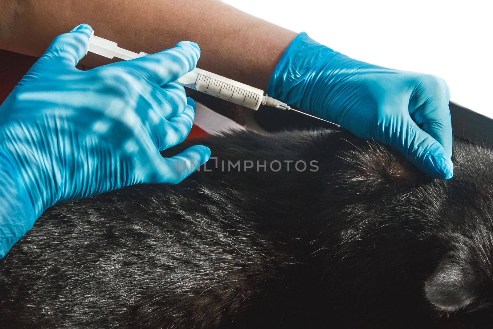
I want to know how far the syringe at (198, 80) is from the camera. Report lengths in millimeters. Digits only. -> 301
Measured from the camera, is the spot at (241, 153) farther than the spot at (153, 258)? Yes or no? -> yes
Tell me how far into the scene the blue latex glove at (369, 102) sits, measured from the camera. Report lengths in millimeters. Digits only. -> 281
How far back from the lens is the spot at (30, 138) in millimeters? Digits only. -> 232
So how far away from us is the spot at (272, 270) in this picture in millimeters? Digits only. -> 258
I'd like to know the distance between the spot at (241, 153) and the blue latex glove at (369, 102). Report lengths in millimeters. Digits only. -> 90
